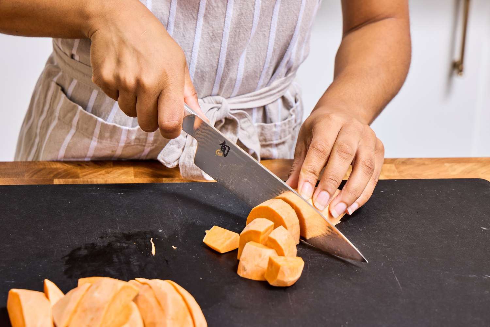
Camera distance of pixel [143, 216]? Around 66.4cm
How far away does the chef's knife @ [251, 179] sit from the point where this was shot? Around 66.0cm
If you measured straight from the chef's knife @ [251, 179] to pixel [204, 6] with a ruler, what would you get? Around 18.9cm
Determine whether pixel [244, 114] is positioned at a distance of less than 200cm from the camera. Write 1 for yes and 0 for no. 1
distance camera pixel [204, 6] Around 73.6cm
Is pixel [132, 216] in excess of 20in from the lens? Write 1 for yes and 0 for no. 1
